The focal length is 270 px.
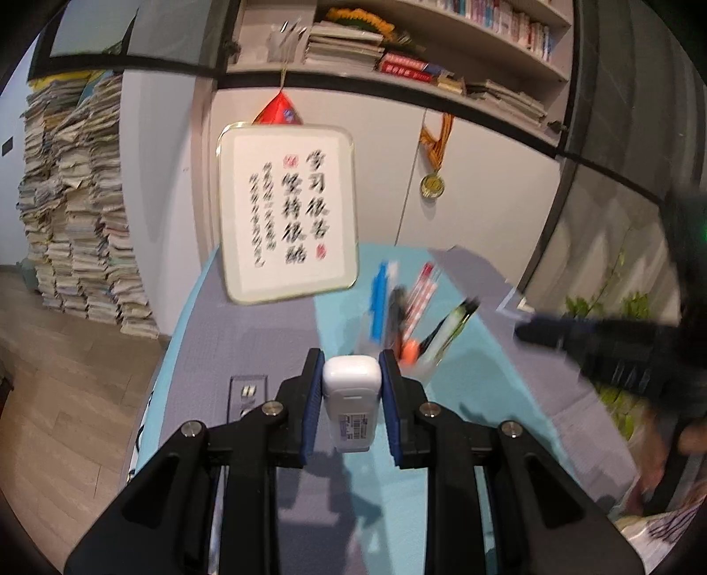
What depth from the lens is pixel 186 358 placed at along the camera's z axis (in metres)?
0.252

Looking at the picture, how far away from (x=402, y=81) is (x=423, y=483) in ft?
2.461

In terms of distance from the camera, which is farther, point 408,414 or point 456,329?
point 456,329

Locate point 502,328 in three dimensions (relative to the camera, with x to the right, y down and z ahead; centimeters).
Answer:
(23.6, 6.4, 38.6)

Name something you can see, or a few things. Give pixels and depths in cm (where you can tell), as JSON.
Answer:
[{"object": "small white correction-tape dispenser", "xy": [351, 398], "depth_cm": 10.4}, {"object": "red-and-white pen", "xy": [425, 292], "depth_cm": 22.8}, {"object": "dark marker", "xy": [450, 325], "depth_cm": 17.7}, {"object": "teal mat", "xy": [464, 367], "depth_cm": 31.2}, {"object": "clear pen holder", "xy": [423, 358]}, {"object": "recessed socket strip", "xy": [248, 393], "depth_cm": 23.8}]

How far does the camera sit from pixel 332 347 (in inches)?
12.23

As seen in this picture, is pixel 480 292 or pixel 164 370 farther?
pixel 480 292

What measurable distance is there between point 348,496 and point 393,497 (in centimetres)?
3.8

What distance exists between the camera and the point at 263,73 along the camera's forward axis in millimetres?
466

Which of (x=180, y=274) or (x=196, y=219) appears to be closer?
(x=196, y=219)

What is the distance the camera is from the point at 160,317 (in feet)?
2.434

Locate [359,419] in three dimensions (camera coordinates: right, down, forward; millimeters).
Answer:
(2, 59, 114)

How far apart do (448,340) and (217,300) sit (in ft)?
0.973

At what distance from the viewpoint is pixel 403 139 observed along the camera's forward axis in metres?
0.591

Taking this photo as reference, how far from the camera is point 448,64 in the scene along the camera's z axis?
656 millimetres

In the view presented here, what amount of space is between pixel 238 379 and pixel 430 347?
0.626 feet

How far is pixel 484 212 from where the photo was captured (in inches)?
28.78

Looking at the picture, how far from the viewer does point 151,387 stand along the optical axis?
0.691 m
